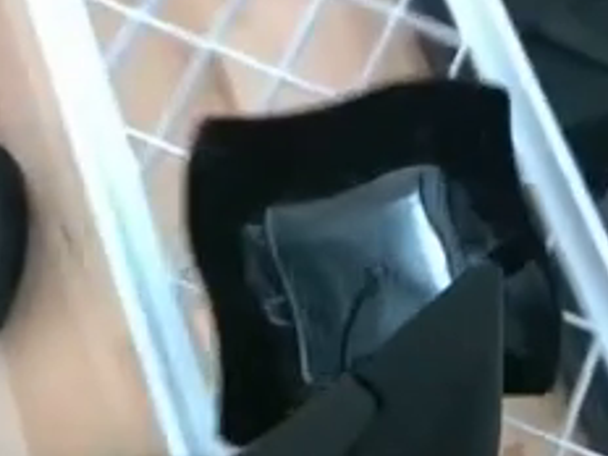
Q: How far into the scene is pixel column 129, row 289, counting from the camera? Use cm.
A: 26.8 cm
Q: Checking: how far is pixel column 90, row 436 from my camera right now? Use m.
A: 0.410 m
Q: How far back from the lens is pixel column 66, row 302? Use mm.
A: 423 mm
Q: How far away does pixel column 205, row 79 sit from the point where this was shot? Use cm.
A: 43.7 cm
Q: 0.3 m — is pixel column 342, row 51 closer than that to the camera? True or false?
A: false
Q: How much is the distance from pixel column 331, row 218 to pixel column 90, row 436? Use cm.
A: 21.9 cm
